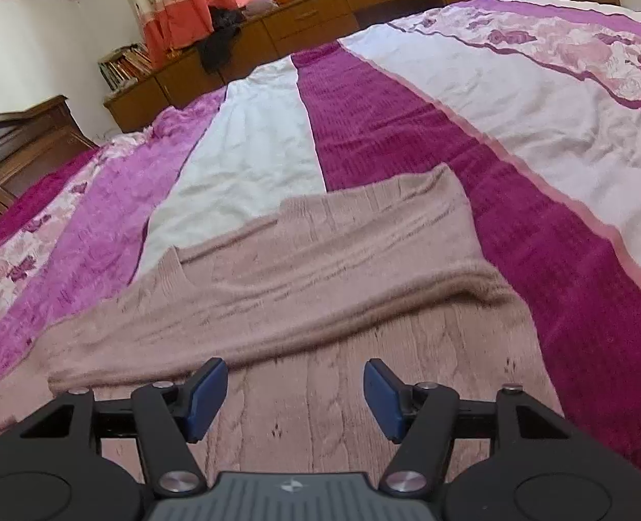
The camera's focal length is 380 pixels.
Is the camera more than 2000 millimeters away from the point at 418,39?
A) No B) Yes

A)

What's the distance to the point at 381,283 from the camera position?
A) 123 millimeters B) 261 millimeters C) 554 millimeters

B)

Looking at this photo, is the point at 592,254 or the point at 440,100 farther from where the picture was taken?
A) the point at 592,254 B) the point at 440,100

B)

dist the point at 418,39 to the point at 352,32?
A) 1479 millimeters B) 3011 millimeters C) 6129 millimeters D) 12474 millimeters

A)

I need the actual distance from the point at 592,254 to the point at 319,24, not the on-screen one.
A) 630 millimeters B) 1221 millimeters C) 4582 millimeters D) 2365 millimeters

D)

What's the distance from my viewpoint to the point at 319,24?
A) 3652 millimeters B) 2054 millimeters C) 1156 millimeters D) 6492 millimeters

B)

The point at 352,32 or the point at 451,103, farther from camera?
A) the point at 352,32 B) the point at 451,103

A)

